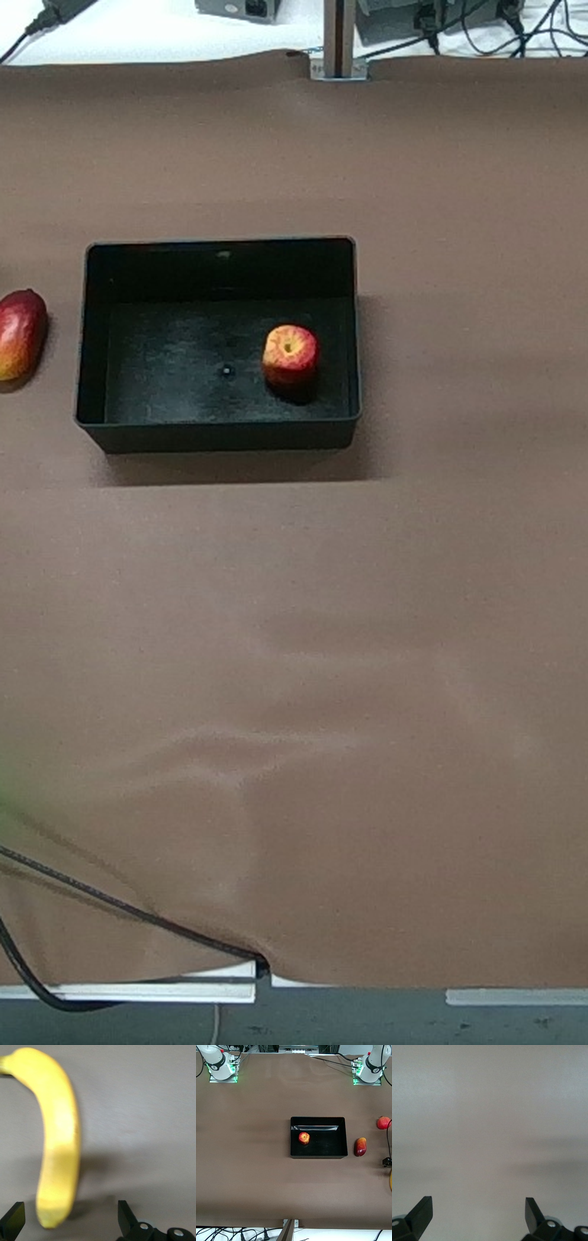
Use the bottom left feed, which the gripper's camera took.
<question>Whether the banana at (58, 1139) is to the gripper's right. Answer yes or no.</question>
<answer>no</answer>
